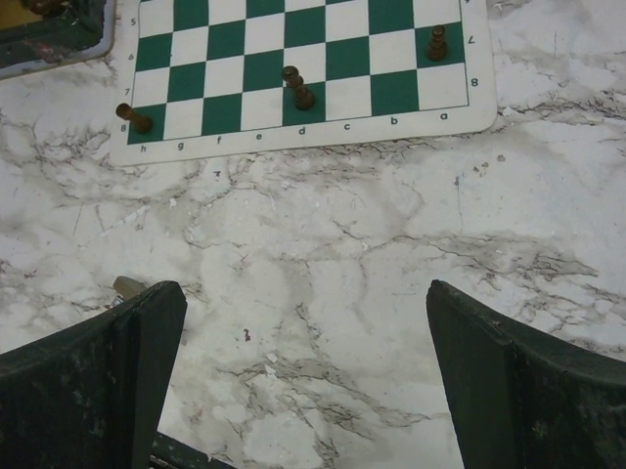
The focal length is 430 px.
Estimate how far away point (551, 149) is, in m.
0.30
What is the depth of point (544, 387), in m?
0.07
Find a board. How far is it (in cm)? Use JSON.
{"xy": [207, 53], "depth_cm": 38.6}
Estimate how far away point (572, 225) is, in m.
0.29
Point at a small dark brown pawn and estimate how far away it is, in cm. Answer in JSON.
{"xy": [141, 122], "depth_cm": 37.5}
